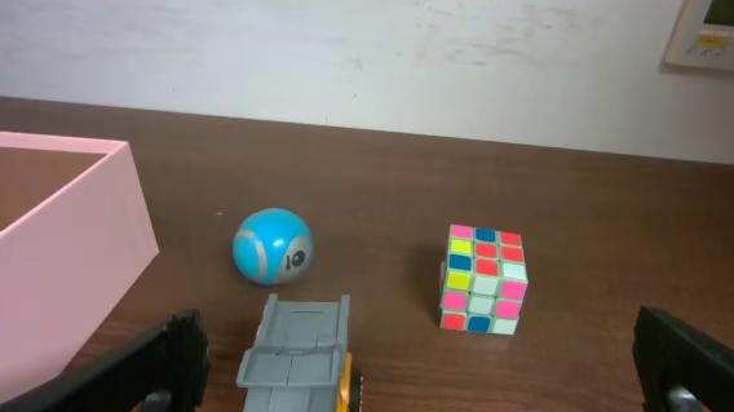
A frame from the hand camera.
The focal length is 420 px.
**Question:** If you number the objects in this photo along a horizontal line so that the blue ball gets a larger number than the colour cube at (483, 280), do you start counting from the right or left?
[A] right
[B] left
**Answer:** A

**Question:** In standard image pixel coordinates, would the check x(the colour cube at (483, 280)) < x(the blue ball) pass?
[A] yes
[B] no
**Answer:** B

